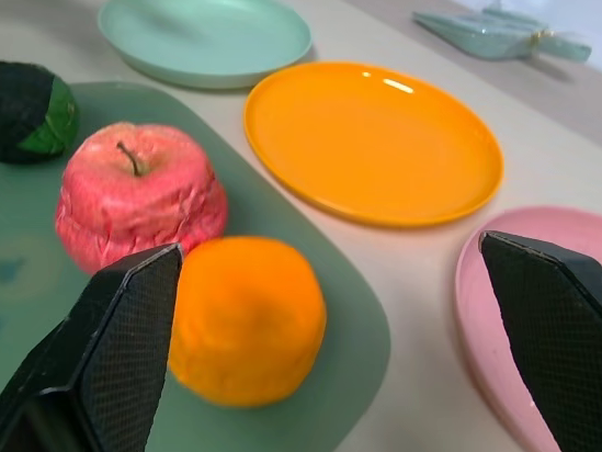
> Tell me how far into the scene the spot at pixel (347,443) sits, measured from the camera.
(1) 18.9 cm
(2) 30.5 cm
(1)
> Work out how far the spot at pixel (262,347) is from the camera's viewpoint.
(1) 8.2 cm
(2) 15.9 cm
(2)
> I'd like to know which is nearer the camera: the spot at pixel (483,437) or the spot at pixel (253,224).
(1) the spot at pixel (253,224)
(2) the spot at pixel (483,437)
(2)
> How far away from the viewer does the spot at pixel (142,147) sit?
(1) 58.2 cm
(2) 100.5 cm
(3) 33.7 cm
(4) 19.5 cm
(4)
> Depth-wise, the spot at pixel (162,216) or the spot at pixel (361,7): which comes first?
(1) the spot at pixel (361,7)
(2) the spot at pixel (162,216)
(2)
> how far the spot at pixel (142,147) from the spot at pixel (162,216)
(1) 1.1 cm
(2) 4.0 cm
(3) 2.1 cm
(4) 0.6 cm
(2)
